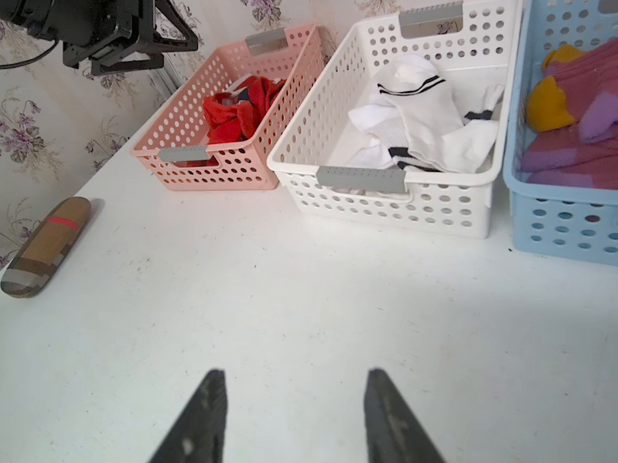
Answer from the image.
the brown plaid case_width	56 mm
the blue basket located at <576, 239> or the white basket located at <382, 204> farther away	the white basket
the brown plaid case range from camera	511 mm
